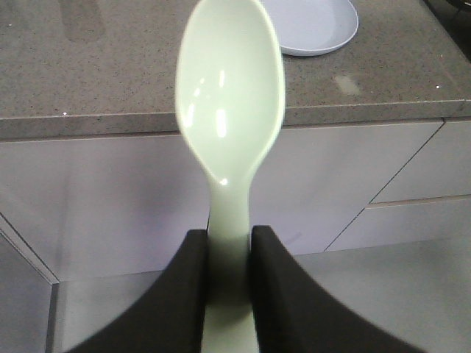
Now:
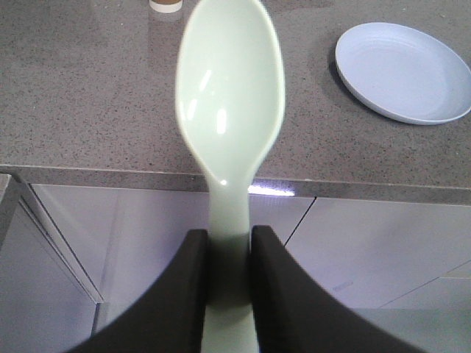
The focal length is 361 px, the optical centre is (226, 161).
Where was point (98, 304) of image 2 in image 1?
[55, 285]
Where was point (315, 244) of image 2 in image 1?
hidden
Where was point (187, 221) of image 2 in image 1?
[111, 172]
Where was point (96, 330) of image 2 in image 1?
[56, 310]
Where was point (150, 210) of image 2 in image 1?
[71, 162]
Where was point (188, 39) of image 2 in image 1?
moved
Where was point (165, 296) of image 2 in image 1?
on the gripper
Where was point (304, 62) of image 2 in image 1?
hidden
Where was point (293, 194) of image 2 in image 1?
hidden
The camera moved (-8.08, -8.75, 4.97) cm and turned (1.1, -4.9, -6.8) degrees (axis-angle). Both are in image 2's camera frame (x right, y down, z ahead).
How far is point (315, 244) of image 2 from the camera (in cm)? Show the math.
Same point in image 1: hidden, so can't triangulate
Estimated depth ~ 66.8 cm
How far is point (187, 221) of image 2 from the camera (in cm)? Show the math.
Same point in image 1: (111, 172)
Lens distortion: small
Corrected for the turn = (111, 172) rotated by (-1.1, 4.9, 6.8) degrees = (143, 167)
Parallax in y = 167 - 221 = -54 px
Pixels from centre = 167 - 161 = 6 px
Depth = (focal length * move down - pixels from centre * move ahead) / parallax = (361 * (-8.75) - 6 * 4.97) / (-54) = (-3158.75 - 29.82) / (-54) = -3188.57 / (-54) = 59.0 cm
